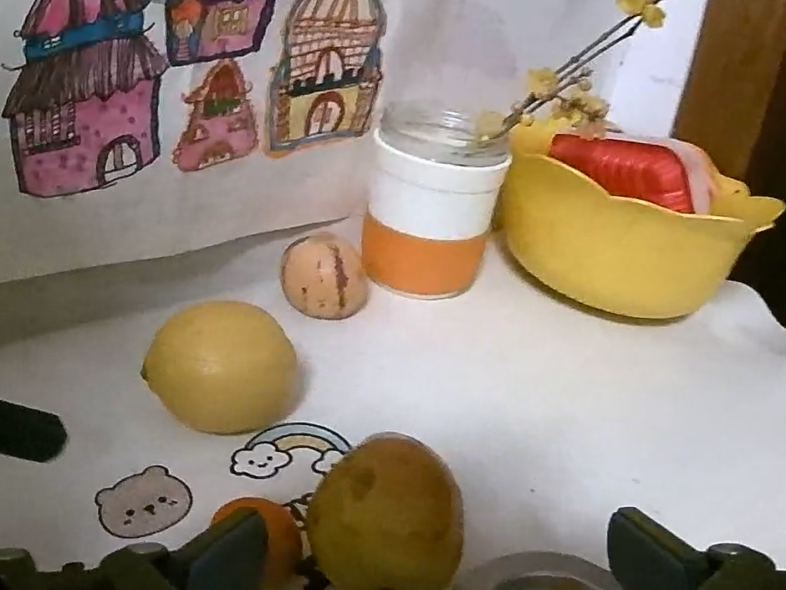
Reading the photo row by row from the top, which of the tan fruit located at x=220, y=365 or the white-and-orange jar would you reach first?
The white-and-orange jar
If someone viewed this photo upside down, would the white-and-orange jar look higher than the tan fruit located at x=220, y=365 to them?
No
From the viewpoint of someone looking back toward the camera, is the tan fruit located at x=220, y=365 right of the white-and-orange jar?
Yes
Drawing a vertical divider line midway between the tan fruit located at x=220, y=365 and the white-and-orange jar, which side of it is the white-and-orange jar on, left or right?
Right
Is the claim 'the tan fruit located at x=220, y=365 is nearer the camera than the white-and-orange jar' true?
Yes
